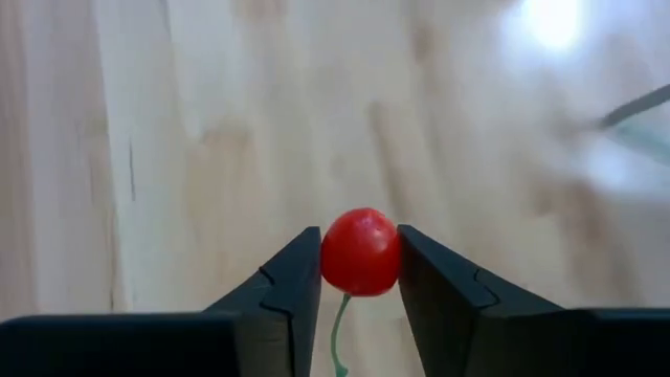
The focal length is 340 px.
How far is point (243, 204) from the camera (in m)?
0.22
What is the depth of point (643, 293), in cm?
26.6
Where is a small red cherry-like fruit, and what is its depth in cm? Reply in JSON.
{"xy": [361, 242], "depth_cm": 9.4}
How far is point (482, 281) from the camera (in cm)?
6.9
